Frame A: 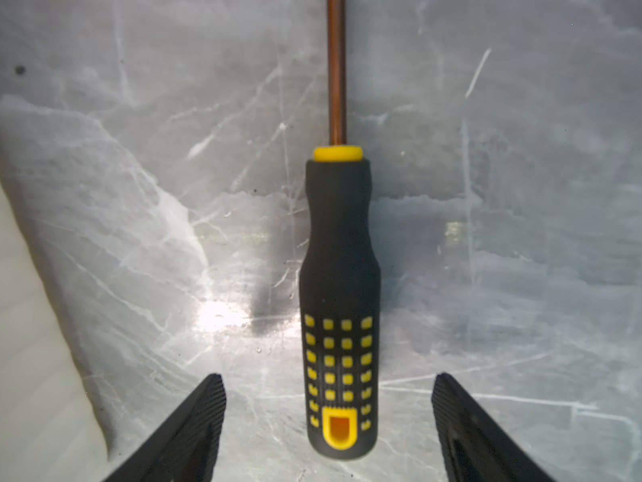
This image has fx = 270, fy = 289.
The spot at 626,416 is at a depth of 10 cm.
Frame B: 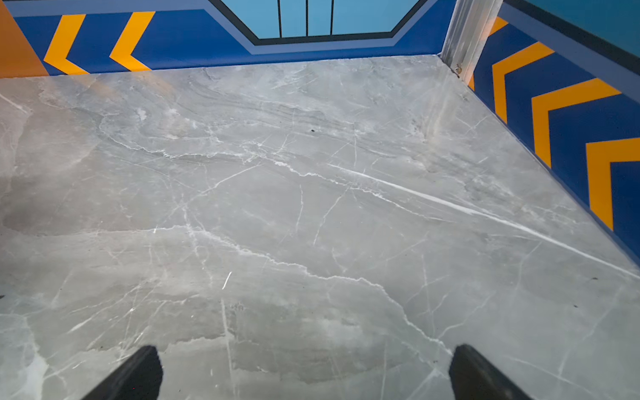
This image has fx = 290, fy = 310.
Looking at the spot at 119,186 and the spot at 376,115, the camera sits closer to the spot at 119,186.
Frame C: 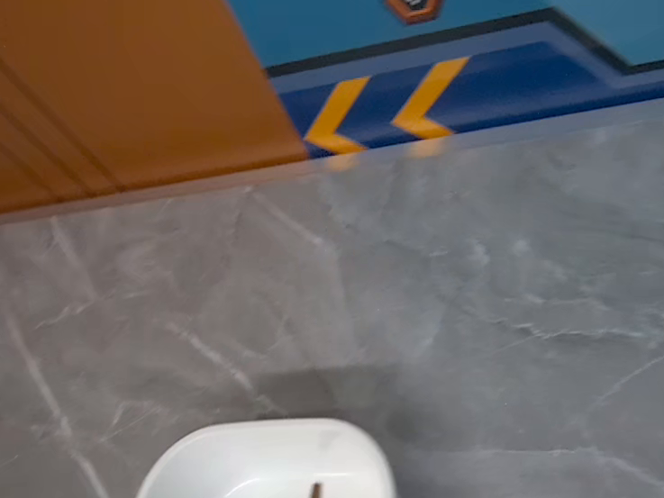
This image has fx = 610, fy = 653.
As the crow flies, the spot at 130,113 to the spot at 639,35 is 44 cm.
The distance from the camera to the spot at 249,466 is 42 cm.
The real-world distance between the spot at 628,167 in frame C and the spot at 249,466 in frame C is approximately 35 cm.
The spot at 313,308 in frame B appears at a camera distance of 17 cm.
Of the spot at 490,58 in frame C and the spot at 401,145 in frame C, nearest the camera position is the spot at 490,58 in frame C.
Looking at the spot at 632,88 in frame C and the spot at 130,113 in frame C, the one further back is the spot at 130,113 in frame C.
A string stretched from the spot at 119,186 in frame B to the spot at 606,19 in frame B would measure 45 cm.
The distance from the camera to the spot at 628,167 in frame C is 45 cm.
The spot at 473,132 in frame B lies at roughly 30 cm from the camera.
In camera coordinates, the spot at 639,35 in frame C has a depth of 46 cm.
